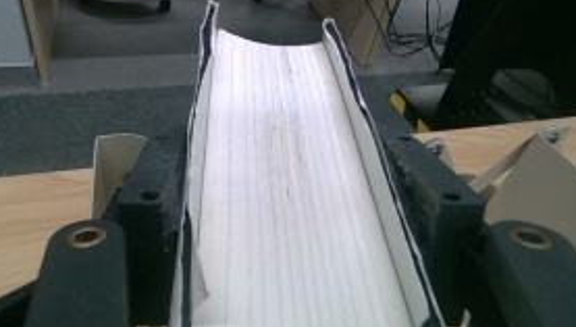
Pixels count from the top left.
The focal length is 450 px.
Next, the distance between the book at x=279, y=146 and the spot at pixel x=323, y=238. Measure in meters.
Approximately 0.031m.
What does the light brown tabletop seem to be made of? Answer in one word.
Wood
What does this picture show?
A thick hardcover book is gripped between two dark jaws above a light wooden surface, with an office-like floor behind it.
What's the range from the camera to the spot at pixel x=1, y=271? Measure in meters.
Approximately 0.284m.
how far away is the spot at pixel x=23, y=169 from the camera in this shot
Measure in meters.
Approximately 1.131m.
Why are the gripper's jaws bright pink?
They aren't pink; the jaws are black or very dark.
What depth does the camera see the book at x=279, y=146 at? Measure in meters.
Approximately 0.112m.
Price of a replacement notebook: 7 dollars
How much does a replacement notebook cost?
7 dollars
